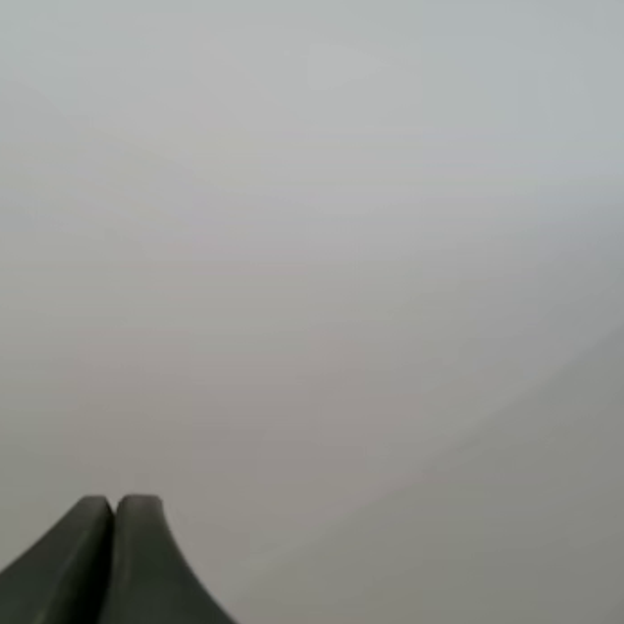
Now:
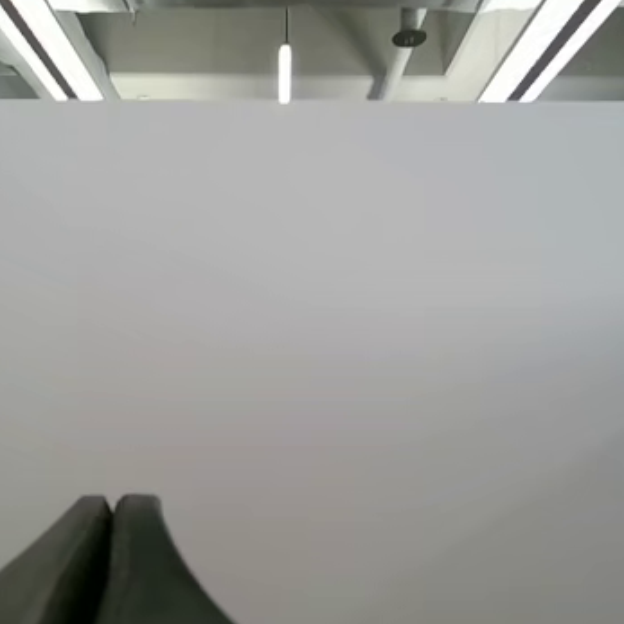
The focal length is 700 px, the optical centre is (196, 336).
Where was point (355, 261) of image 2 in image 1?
[260, 154]
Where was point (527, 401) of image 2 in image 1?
[473, 326]
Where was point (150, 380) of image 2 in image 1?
[5, 319]
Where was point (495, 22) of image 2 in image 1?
out of view
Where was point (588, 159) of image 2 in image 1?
[558, 7]
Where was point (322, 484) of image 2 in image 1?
[228, 437]
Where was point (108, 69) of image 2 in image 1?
out of view
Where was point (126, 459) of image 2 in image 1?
out of view
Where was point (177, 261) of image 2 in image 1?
[29, 161]
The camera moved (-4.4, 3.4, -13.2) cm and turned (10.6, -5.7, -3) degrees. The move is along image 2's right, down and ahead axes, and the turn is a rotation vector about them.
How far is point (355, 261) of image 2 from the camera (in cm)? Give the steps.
In image 1: (260, 154)
Lens distortion: small
With the camera's turn undone = (260, 154) rotated by (-10.6, 5.7, 3) degrees = (334, 291)
Parallax in y = 291 - 261 = 30 px
Pixels from centre = 291 - 336 = -45 px
Depth = (focal length * move down - pixels from centre * move ahead) / parallax = (700 * 3.4 - (-45) * (-13.2)) / 30 = (2380 - 594) / 30 = 1786 / 30 = 59.5 cm
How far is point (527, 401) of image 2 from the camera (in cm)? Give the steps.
In image 1: (473, 326)
Lens distortion: small
With the camera's turn undone = (473, 326) rotated by (-10.6, 5.7, 3) degrees = (560, 477)
Parallax in y = 477 - 401 = 76 px
Pixels from centre = 477 - 336 = 141 px
Depth = (focal length * move down - pixels from centre * move ahead) / parallax = (700 * 3.4 - 141 * (-13.2)) / 76 = (2380 - (-1861.2)) / 76 = 4241.2 / 76 = 55.8 cm
